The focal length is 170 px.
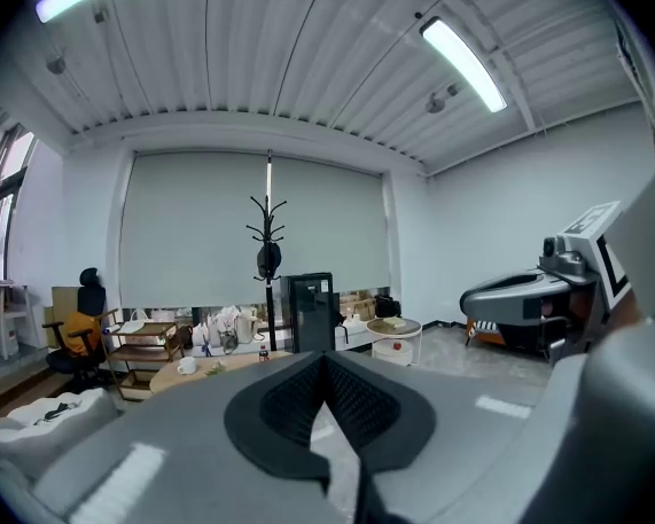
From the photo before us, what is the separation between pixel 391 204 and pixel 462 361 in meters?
2.320

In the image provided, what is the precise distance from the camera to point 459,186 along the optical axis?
2433mm

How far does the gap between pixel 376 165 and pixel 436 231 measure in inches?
63.01

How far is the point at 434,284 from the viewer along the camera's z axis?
276.0cm

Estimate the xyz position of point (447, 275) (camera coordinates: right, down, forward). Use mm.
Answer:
(2119, 232, 2703)

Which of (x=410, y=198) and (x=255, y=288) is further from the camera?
(x=410, y=198)

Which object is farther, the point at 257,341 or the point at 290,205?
the point at 290,205

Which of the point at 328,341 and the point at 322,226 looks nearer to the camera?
the point at 328,341

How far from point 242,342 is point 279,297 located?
0.629 m

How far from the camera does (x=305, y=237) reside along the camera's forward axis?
6.756 feet

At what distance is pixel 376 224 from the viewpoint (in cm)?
255.3

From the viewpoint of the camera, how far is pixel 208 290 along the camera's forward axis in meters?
1.596

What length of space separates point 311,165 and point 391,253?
1.721m

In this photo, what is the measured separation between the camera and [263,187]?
1.901m

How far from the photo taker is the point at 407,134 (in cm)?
205.5

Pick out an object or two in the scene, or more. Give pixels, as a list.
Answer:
- table (172,377)

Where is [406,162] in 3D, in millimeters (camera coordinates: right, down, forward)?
(1332, -1688, 2567)

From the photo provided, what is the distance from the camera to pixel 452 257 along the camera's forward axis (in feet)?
8.635
